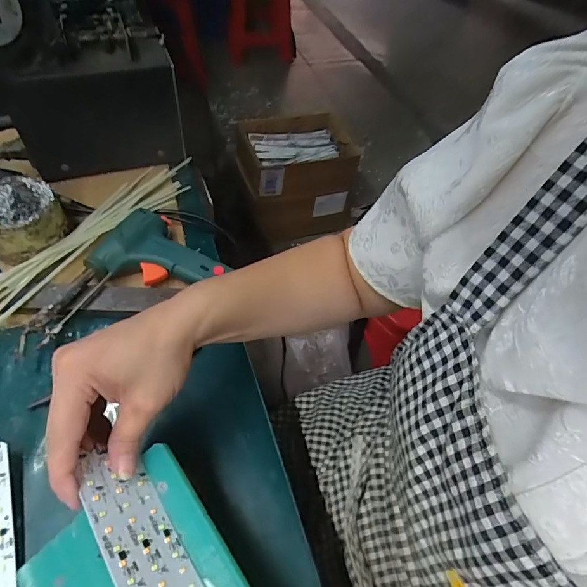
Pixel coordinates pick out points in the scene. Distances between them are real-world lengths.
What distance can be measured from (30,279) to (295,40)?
1.927 metres

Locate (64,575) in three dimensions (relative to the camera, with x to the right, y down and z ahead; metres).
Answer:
(-0.158, 0.194, 0.278)

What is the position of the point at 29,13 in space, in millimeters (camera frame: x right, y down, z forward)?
(-251, -266, 383)

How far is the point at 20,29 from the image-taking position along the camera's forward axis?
0.388 meters

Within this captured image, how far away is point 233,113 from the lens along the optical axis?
6.337ft

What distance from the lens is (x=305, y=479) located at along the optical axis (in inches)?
18.60

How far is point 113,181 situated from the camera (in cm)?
55.2

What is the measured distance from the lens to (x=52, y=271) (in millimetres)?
431

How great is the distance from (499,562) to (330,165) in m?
1.198

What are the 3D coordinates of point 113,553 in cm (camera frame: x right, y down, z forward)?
(-10.1, 14.6, 22.7)

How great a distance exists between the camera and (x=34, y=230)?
16.49 inches

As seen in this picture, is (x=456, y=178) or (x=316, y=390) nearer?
(x=456, y=178)

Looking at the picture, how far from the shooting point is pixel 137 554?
23.6cm

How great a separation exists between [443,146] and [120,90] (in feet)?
1.233

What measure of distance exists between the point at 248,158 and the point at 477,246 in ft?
3.667

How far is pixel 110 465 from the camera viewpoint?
0.265 m

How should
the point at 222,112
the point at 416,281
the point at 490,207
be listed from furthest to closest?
1. the point at 222,112
2. the point at 416,281
3. the point at 490,207

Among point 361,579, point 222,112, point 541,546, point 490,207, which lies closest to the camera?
point 541,546

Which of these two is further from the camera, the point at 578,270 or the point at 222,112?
the point at 222,112

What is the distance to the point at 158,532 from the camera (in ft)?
0.838

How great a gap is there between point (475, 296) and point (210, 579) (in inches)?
9.31

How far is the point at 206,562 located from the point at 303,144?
128.1 centimetres

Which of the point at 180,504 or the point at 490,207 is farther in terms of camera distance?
the point at 180,504
